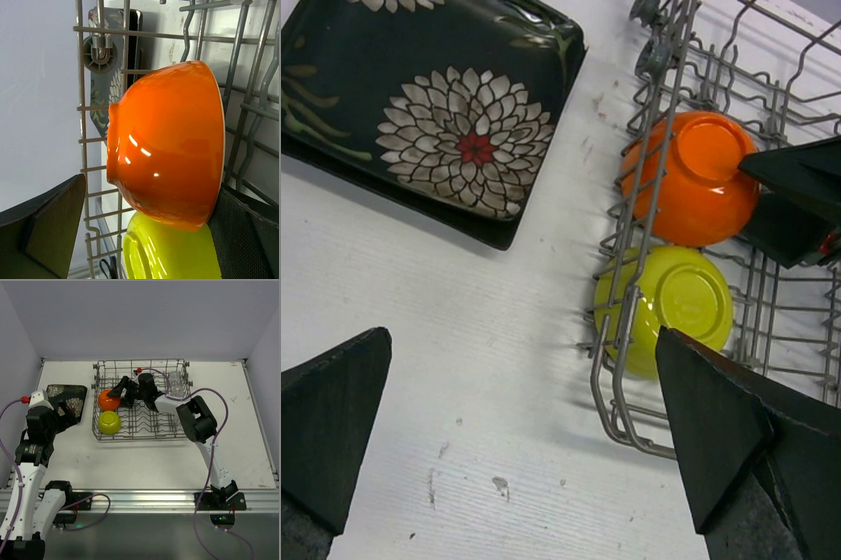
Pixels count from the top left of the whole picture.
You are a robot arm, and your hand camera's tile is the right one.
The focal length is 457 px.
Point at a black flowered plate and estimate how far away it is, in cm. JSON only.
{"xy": [414, 111], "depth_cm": 34.0}
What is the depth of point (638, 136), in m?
0.401
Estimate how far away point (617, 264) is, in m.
0.336
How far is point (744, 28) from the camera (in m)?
0.476
